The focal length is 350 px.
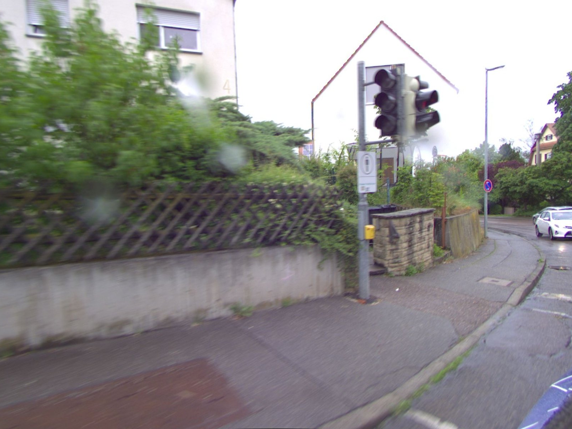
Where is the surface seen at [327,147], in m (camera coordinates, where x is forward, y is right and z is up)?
(23.81, 2.78, 4.33)

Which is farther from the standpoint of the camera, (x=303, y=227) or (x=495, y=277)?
(x=495, y=277)

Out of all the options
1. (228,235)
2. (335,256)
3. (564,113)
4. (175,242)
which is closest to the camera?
(175,242)

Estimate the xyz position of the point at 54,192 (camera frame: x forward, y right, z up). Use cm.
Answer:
(328, -217, 20)

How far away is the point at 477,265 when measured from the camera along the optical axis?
8.83 m

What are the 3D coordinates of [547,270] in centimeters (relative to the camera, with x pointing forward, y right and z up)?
(921, 666, -136)

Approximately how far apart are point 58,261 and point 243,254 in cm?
194

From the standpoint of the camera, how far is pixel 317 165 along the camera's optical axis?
13.9 meters

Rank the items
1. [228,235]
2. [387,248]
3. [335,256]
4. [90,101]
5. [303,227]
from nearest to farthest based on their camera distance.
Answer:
[90,101]
[228,235]
[303,227]
[335,256]
[387,248]

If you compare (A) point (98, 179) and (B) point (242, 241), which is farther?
(B) point (242, 241)

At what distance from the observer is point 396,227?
23.5 ft

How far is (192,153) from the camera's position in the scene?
15.3 ft

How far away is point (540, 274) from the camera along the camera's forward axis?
8.12 metres

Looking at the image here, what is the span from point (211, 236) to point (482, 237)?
534 inches

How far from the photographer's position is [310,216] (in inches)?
204

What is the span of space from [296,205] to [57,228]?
2858 mm

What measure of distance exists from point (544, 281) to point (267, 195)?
6776 millimetres

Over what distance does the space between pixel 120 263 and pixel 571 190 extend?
43.0m

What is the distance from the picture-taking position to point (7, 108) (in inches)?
136

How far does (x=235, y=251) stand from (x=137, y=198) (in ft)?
4.18

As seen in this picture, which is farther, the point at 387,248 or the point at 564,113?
the point at 564,113

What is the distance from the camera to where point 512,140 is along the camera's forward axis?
7577 cm

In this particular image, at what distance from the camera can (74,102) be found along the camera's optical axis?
11.0 ft
